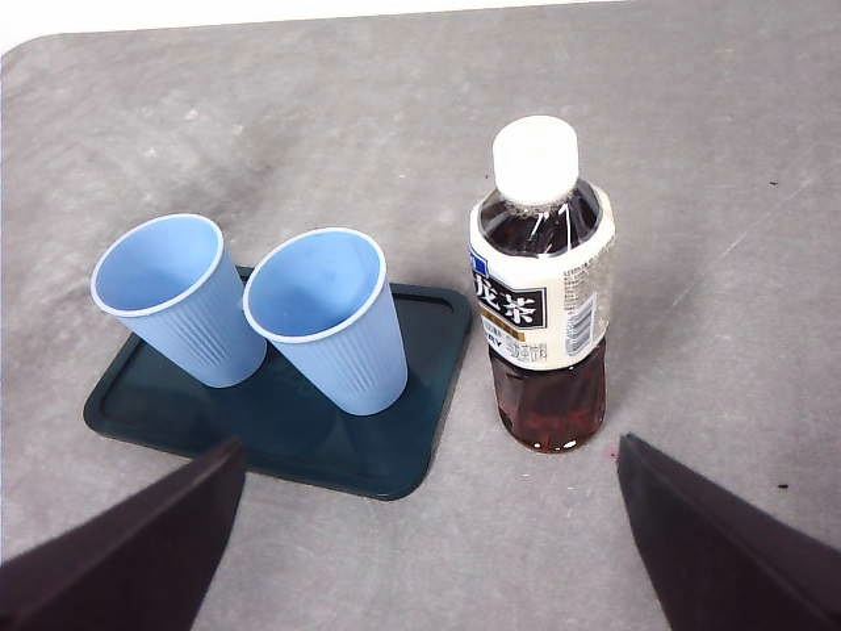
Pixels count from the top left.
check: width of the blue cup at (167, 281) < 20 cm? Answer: yes
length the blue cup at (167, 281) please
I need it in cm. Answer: 11.8
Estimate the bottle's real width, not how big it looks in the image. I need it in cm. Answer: 5.7
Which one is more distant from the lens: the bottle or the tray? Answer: tray
